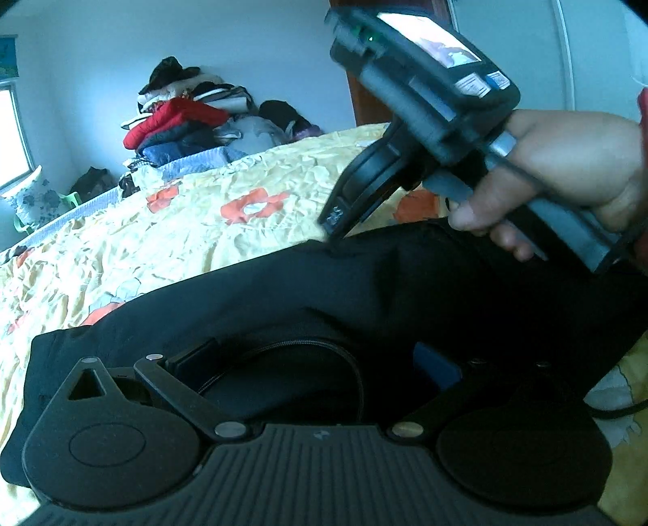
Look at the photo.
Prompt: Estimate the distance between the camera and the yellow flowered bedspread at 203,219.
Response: around 15.2 in

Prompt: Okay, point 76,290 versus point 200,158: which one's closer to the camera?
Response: point 76,290

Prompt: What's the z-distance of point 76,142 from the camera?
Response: around 75.4 in

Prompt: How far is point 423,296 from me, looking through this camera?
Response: around 6.1 in

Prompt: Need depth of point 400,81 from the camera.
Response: around 3.6 in

